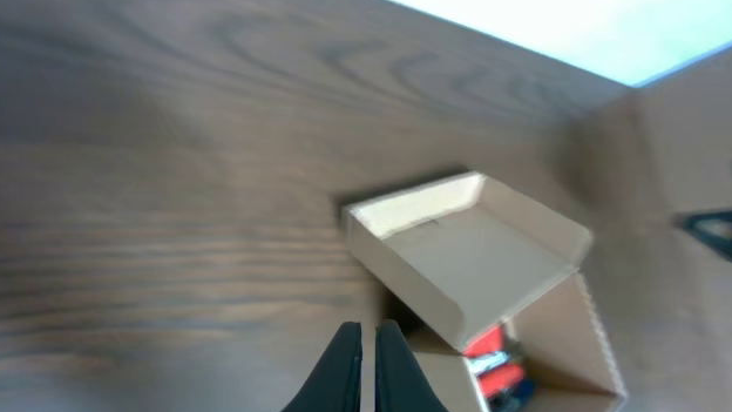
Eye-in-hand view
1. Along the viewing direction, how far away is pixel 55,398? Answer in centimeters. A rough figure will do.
About 22 cm.
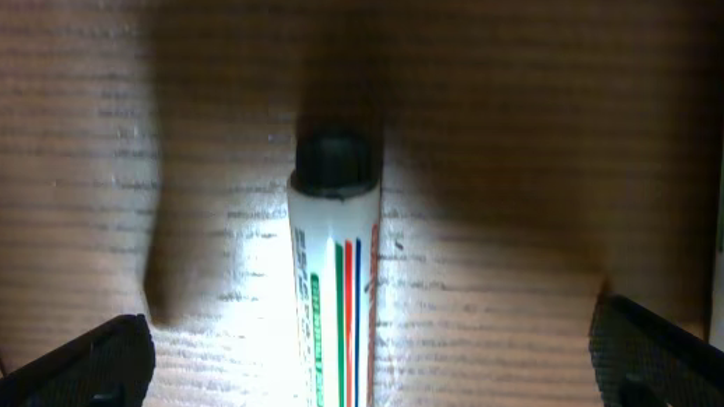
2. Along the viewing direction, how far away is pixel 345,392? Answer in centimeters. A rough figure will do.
About 9 cm.
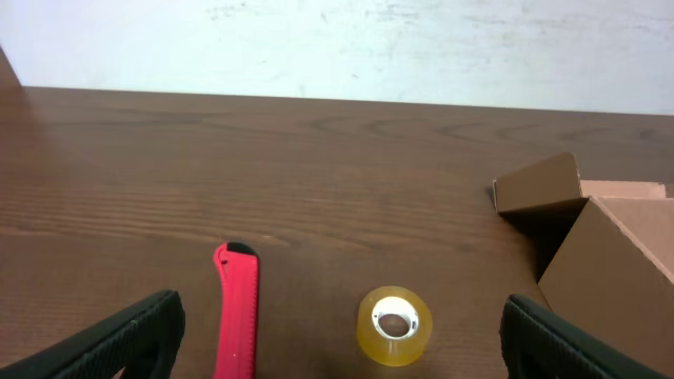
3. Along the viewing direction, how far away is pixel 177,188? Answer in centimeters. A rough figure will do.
About 38 cm.
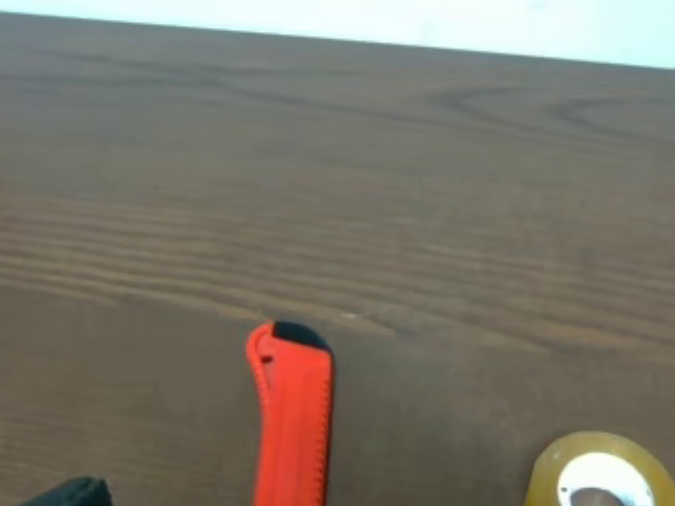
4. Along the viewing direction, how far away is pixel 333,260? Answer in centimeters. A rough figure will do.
About 36 cm.
